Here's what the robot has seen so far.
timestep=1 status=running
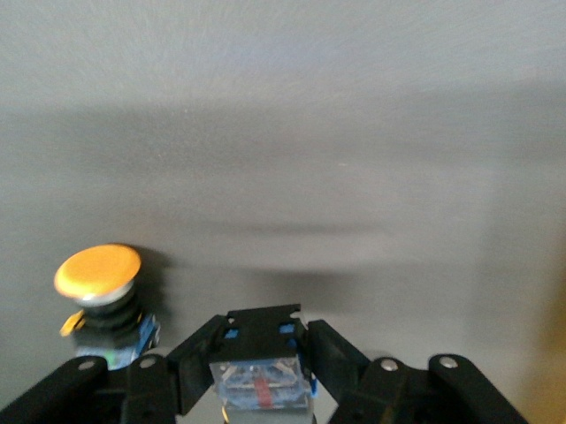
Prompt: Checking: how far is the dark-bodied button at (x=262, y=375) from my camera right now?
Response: Somewhere near 11.7 centimeters.

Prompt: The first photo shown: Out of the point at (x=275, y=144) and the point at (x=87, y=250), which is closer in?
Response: Should be the point at (x=275, y=144).

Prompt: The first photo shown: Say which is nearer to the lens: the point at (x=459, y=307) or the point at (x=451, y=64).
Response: The point at (x=451, y=64).

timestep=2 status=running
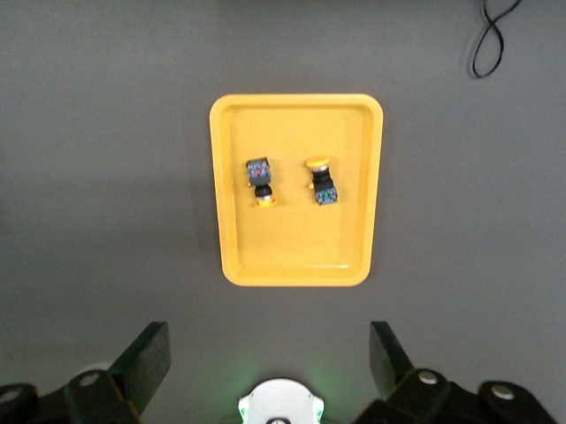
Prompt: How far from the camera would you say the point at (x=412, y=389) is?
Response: That's 10.0 centimeters.

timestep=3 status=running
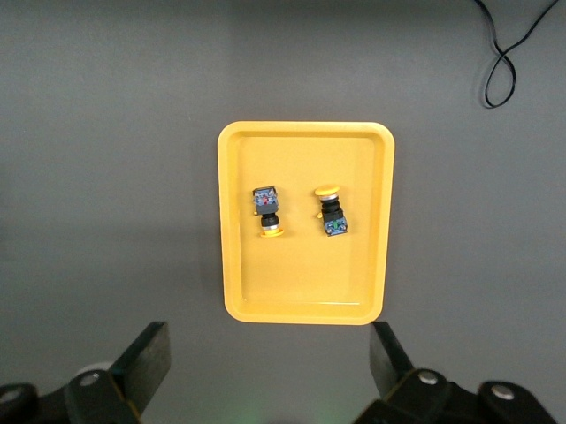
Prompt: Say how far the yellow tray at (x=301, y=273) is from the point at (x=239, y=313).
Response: The distance is about 12.7 centimeters.

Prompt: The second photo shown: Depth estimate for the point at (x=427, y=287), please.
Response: Estimated at 65.4 centimeters.

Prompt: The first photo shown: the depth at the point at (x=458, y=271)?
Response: Approximately 18.1 centimeters.

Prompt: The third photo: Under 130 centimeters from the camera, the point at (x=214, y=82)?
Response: yes

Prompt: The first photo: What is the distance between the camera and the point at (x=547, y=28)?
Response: It's 13.1 centimeters away.

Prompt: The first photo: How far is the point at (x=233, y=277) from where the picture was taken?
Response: That's 19.4 centimeters.

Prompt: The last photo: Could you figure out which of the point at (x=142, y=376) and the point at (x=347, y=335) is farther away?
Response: The point at (x=347, y=335) is more distant.

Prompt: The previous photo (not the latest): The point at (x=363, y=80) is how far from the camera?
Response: Its depth is about 52.6 centimeters.

